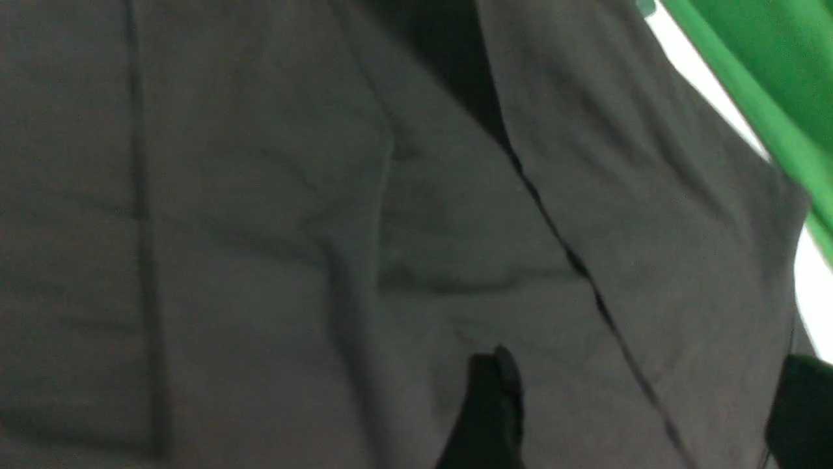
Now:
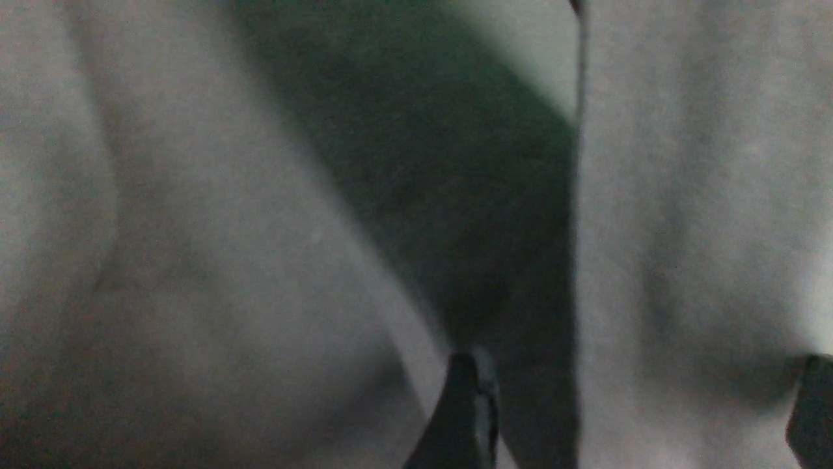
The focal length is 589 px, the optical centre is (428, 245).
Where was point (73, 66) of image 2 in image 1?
[367, 92]
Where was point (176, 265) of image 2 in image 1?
[409, 151]
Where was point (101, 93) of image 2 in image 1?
[376, 99]
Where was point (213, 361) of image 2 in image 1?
[425, 180]
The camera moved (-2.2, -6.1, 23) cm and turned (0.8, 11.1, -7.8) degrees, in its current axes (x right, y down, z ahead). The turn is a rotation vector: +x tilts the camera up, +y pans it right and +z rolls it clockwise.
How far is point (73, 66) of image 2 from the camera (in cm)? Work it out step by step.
In image 1: (367, 92)
Lens distortion: small
With the camera's turn undone = (367, 92) rotated by (-0.8, -11.1, 7.8) degrees = (271, 80)
Disparity in x = 271 - 73 = 198 px
Pixels from centre = 271 - 428 = -157 px
Depth = (focal length · move right - pixels from centre · move ahead) / disparity = (589 · (-2.2) - (-157) · 23) / 198 = (-1295.8 - (-3611)) / 198 = 2315.2 / 198 = 11.7 cm
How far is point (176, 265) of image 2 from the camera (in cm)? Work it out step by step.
In image 1: (409, 151)
Lens distortion: small
With the camera's turn undone = (409, 151) rotated by (-0.8, -11.1, 7.8) degrees = (306, 148)
Disparity in x = 306 - 176 = 130 px
Pixels from centre = 306 - 428 = -122 px
Depth = (focal length · move right - pixels from centre · move ahead) / disparity = (589 · (-2.2) - (-122) · 23) / 130 = (-1295.8 - (-2806)) / 130 = 1510.2 / 130 = 11.6 cm
